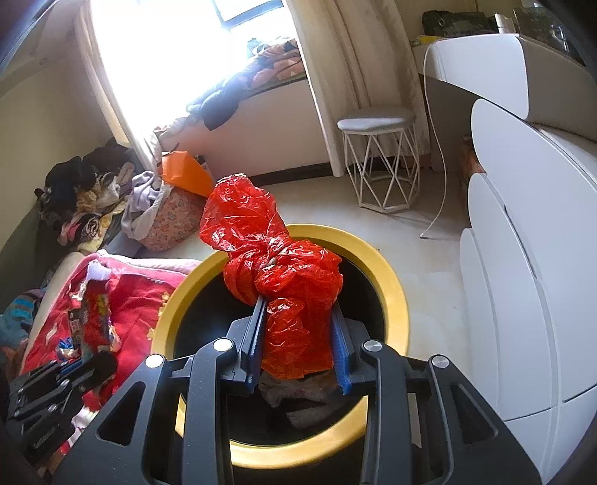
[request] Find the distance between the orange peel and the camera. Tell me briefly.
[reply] I can't find the orange peel in this picture.
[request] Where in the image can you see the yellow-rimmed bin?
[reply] (x=391, y=294)
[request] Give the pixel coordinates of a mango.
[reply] I don't see any mango in this image.
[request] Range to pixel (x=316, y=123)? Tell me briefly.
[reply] Close to 1184 mm.
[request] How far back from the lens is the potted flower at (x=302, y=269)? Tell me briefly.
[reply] The camera can't see the potted flower from here.
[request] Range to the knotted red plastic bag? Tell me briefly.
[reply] 107 mm or so.
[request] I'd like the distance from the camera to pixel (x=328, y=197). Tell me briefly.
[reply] Maybe 1265 mm.
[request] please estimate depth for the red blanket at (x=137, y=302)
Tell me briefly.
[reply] Its depth is about 312 mm.
